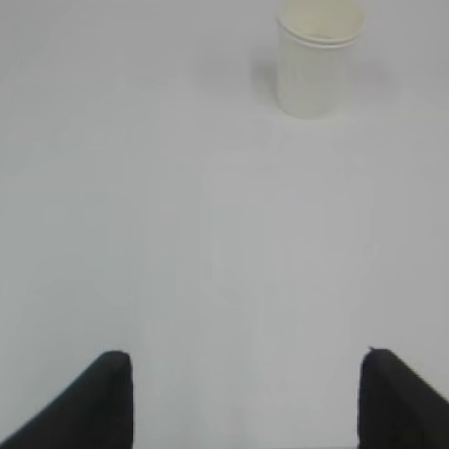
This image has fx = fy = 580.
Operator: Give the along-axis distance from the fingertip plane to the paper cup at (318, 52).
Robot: about 0.379 m
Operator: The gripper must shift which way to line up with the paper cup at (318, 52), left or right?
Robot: right
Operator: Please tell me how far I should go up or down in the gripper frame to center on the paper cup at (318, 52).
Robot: up: 0.048 m
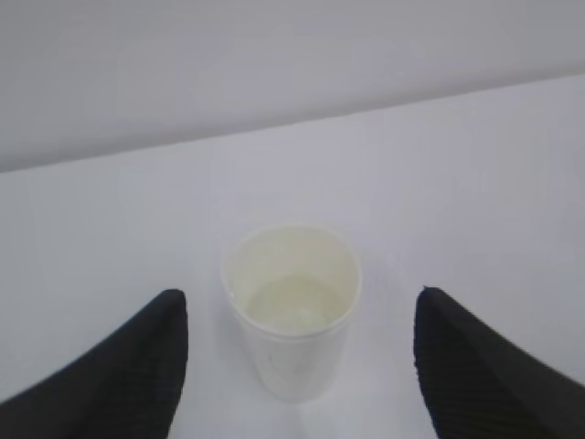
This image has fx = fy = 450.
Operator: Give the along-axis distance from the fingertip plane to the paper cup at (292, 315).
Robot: about 0.171 m
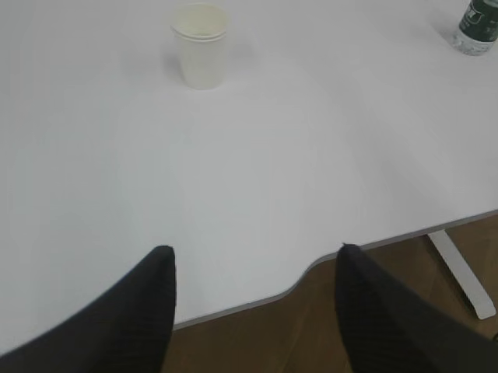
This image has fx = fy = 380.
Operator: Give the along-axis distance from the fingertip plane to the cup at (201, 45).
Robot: about 0.374 m
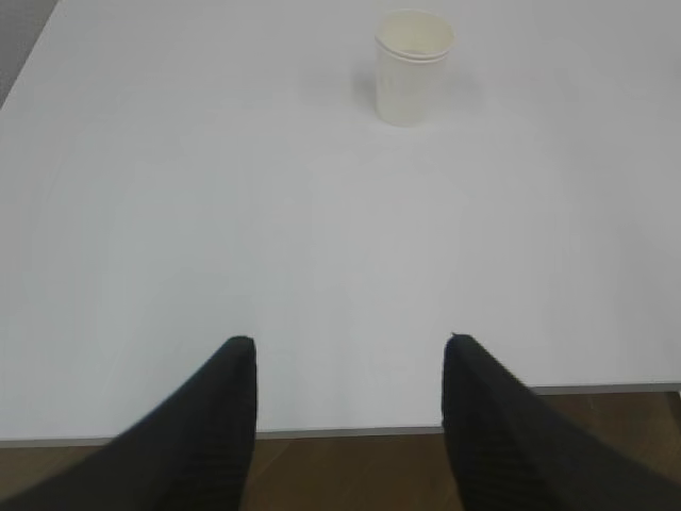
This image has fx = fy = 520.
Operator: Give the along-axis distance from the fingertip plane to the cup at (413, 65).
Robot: about 0.376 m
